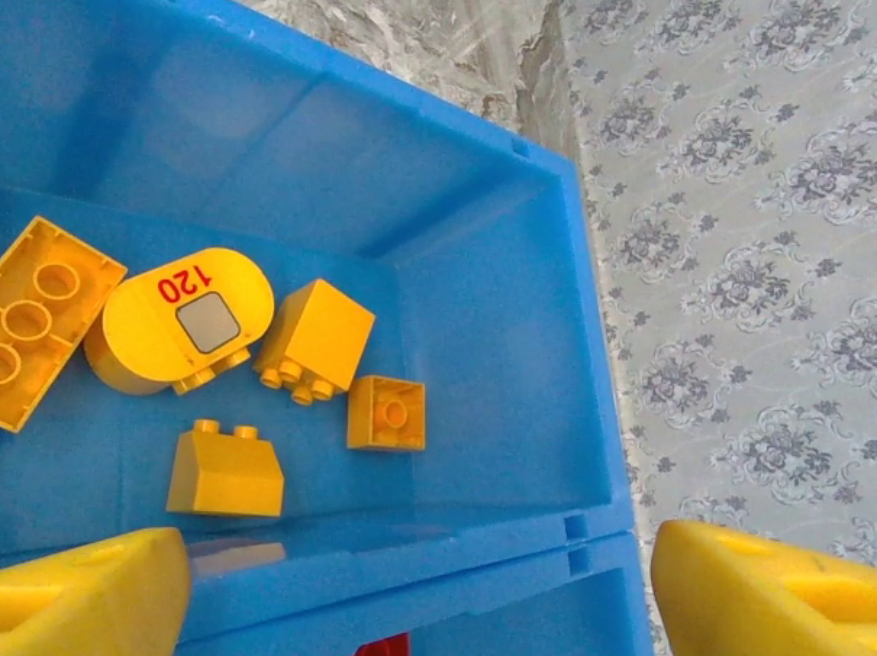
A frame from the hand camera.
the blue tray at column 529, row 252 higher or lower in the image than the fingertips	Higher
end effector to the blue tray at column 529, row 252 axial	7 inches
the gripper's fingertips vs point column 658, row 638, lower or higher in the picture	Higher
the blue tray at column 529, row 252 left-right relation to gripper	Right
